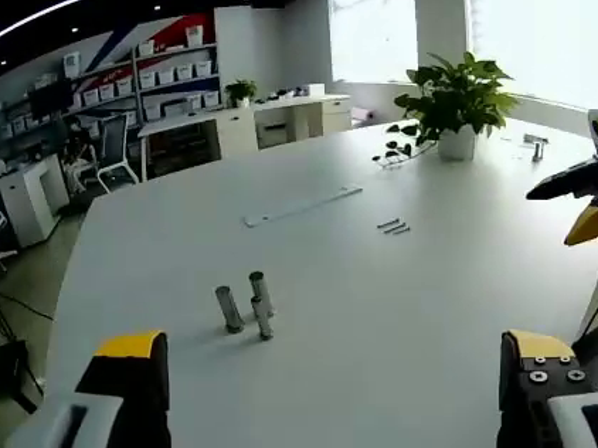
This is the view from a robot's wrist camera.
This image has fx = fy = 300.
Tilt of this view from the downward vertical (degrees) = 62°
